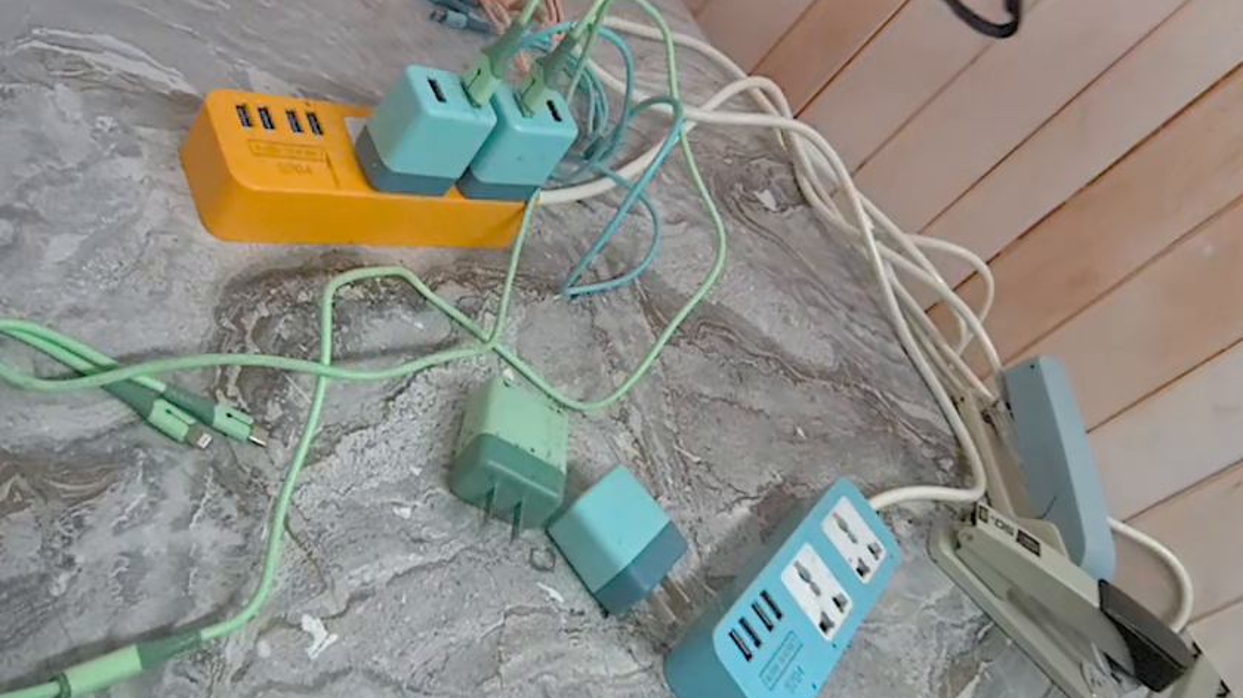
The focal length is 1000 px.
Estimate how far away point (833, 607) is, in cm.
43.9
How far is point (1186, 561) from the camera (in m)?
0.70
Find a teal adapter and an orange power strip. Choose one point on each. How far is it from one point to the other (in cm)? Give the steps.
Teal adapter: at (616, 536), depth ~ 39.4 cm
Orange power strip: at (271, 166), depth ~ 38.3 cm
Offset across the image ~ 18.9 cm
Depth offset = 39.4 - 38.3 = 1.1 cm
Distance = sqrt(offset across the image**2 + depth offset**2) = sqrt(18.9**2 + 1.1**2) = 18.9 cm
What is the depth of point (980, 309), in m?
0.75
